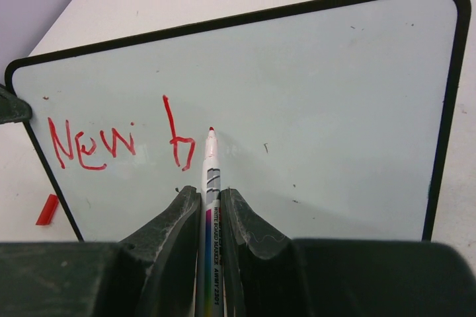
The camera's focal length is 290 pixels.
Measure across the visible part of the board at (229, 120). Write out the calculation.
Physical size ≈ 29.7 cm
Edge pixels: (30, 120), (451, 120)
Apparent size = 451 - 30 = 421 px
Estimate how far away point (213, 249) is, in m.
0.113
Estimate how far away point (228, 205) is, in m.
0.111
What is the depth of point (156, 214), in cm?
24.6
